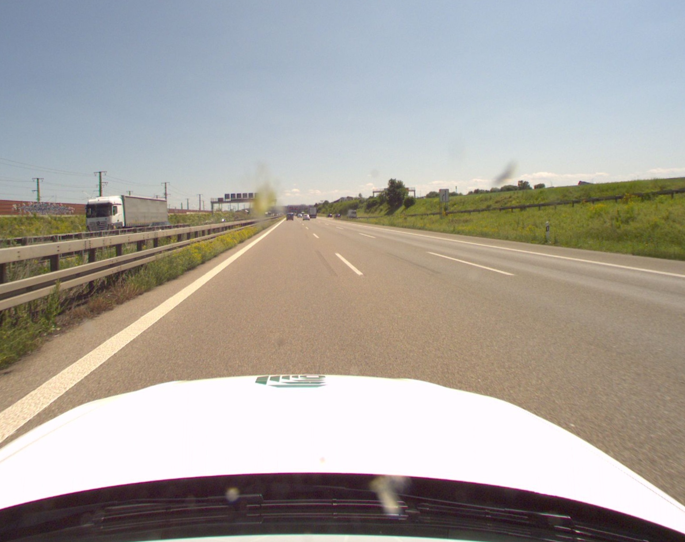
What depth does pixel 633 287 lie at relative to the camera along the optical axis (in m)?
9.63

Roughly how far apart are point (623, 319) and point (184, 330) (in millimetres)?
6111

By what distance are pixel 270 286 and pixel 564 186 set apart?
204ft

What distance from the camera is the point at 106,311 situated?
666 centimetres

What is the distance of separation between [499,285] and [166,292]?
267 inches

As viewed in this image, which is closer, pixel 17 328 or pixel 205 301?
pixel 17 328

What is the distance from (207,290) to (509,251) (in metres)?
13.0

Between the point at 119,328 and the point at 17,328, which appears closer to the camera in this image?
the point at 17,328

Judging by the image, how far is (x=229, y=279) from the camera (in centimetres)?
1005

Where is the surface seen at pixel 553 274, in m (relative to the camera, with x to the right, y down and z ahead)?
(5.00, 0.01, 11.31)

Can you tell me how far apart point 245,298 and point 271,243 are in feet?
50.3

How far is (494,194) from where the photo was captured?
79.1 meters

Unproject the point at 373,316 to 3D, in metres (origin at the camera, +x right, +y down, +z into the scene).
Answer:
(0.40, 0.64, 6.59)

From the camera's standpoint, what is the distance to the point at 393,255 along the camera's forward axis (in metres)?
15.8

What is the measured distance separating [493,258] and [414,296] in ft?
26.7

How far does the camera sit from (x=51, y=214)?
58449 mm

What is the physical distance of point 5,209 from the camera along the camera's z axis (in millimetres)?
50483

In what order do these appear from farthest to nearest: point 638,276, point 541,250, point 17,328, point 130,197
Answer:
point 130,197, point 541,250, point 638,276, point 17,328

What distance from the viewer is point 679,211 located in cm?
2481

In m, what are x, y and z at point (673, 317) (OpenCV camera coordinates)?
(4.60, 0.58, 6.94)

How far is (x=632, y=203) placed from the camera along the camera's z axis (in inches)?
1147

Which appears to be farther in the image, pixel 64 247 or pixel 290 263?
pixel 290 263

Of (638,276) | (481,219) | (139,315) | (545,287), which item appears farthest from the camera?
(481,219)
